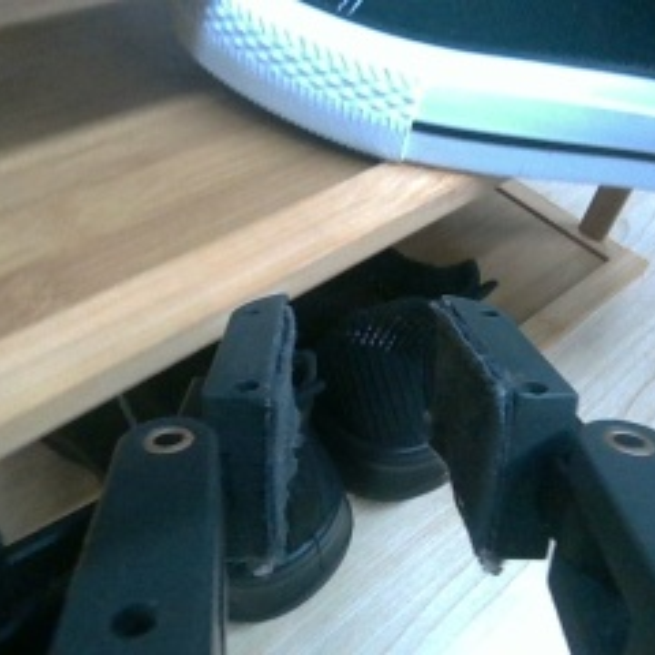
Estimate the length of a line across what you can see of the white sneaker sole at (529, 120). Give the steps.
Physical span ≈ 2.9 cm
Edge pixels: (518, 177), (541, 64)
Span in the image = √((541 − 518)² + (177 − 64)²) = 115 px
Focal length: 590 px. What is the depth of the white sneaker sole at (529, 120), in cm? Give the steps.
Depth = focal length × physical span ÷ span in the image = 590 × 2.9 ÷ 115 = 14.9 cm
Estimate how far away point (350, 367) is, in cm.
25.6
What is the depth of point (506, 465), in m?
0.077
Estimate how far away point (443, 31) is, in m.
0.154
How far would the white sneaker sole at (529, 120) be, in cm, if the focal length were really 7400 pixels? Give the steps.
Depth = focal length × physical span ÷ span in the image = 7400 × 2.9 ÷ 115 = 186.6 cm
